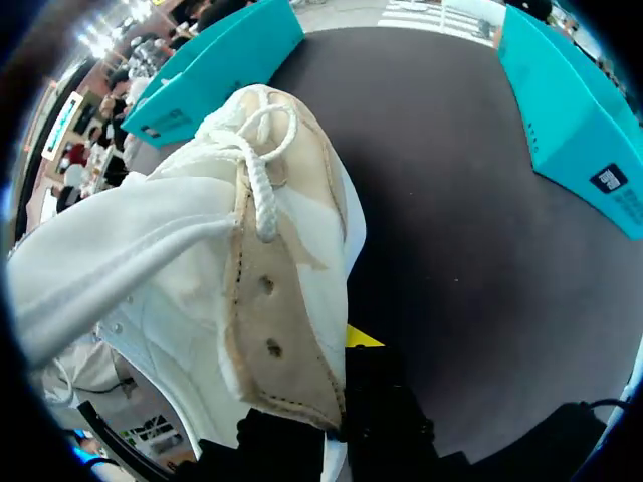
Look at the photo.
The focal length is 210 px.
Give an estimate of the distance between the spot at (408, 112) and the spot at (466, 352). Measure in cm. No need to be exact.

27 centimeters

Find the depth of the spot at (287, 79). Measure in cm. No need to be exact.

27 centimeters

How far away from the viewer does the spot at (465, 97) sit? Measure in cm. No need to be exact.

19 centimeters

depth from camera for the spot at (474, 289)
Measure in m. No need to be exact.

0.16 meters

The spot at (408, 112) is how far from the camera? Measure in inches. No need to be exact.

8 inches

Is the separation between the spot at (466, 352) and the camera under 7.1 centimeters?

no

